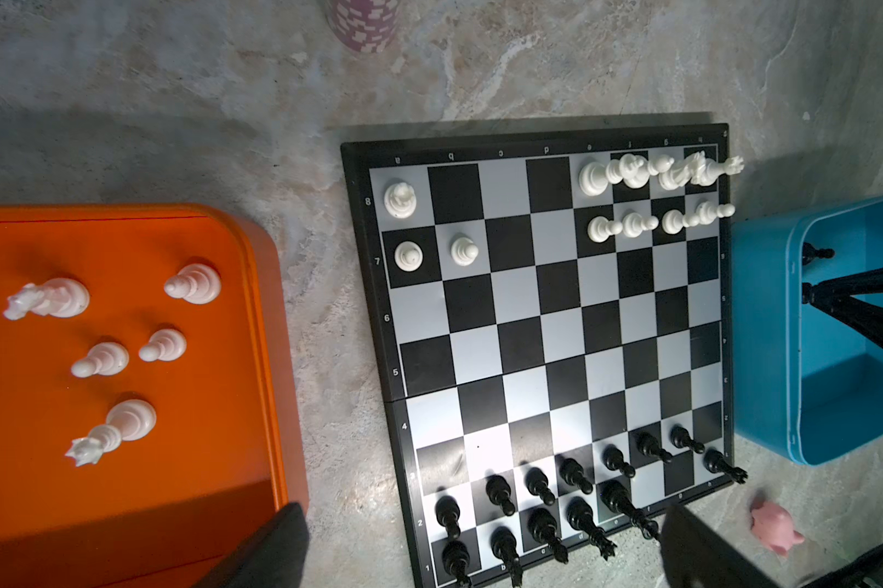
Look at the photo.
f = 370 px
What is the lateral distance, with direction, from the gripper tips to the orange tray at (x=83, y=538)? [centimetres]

21.2 cm left.

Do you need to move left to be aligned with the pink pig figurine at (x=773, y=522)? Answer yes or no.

No.

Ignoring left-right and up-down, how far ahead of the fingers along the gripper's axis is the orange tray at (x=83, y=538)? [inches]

Approx. 2.6 in.

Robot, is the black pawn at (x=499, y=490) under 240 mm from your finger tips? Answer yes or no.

Yes.

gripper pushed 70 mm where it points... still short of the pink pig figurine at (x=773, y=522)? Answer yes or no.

Yes.

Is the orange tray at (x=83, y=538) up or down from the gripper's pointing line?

Down.

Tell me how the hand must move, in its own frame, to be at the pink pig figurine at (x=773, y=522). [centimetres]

27.4 cm right, then 23.2 cm down, then 15.9 cm forward.

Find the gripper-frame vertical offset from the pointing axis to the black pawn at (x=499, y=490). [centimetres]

12.5 cm down.

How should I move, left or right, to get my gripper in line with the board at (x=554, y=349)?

Right.

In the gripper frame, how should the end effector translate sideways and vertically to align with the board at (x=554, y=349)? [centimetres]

5.2 cm right, then 5.0 cm down.

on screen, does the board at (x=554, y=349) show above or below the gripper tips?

Above.

